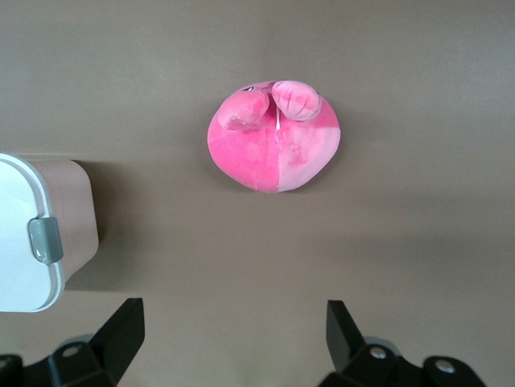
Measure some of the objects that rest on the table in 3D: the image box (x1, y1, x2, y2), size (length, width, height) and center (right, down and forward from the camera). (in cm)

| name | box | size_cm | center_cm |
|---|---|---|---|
| pink plush toy | [208, 81, 340, 193] | [15.5, 14.0, 18.2] | [2.4, -7.4, 42.2] |

